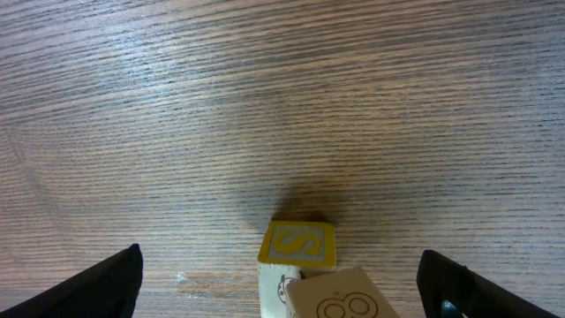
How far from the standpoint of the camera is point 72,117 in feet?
0.432

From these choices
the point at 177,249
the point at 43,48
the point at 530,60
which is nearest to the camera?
the point at 530,60

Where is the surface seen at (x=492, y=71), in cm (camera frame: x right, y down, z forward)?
(7.7, -3.1, 10.2)

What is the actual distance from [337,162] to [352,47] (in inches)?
1.81

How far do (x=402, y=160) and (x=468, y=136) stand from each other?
2.6 centimetres

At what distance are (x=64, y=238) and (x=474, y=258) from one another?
21.0 cm

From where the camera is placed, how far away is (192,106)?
0.122m

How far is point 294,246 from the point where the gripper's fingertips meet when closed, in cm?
2.3

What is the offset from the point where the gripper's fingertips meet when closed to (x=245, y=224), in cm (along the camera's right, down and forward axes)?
(-1.6, -0.3, 4.4)

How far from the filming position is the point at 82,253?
0.525ft

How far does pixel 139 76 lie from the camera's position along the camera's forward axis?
121 mm

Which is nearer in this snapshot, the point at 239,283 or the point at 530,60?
the point at 530,60

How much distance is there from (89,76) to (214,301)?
0.424 feet

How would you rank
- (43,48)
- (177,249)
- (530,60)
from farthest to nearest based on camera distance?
(177,249) > (43,48) > (530,60)

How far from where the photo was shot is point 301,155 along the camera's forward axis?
0.123 m

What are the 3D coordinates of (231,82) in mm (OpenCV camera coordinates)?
(-20, -31, 117)

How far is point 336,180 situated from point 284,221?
0.032m

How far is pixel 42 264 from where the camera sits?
167 mm

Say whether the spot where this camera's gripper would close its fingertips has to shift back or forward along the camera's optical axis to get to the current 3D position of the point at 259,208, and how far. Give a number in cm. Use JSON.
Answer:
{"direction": "forward", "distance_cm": 4.0}

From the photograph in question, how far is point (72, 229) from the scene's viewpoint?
15.5cm

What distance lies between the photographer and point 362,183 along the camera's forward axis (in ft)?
0.405

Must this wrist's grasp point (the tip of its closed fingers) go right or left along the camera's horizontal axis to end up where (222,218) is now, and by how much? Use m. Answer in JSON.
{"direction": "left", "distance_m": 0.028}

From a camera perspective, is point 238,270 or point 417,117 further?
point 238,270

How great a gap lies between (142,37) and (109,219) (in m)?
0.094

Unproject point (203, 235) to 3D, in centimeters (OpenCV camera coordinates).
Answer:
(-3.9, 3.9, 14.5)

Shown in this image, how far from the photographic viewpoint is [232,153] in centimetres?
12.7
